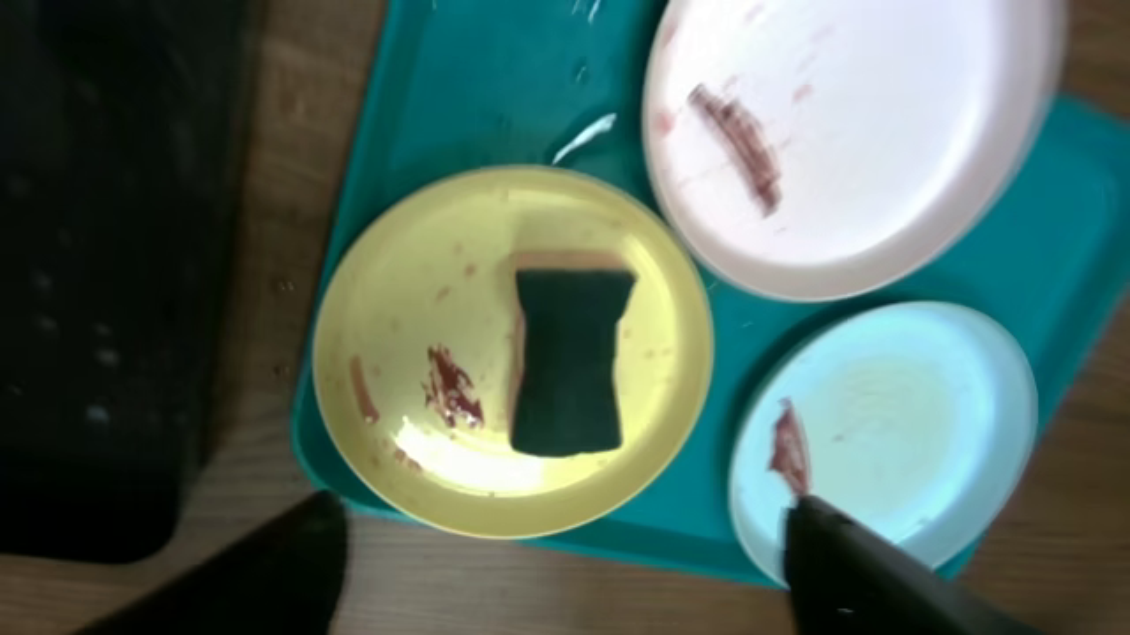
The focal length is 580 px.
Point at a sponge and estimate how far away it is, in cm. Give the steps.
Location: (574, 283)
Opposite edges: (569, 453), (576, 252)
Apparent size = √((576 − 569)² + (453 − 252)²) = 201 px
Physical size ≈ 9.6 cm
Depth = focal length × physical size ÷ apparent size = 580 × 9.6 ÷ 201 = 27.7 cm
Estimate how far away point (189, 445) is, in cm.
27.4
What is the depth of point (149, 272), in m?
0.25
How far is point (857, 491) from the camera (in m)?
0.35
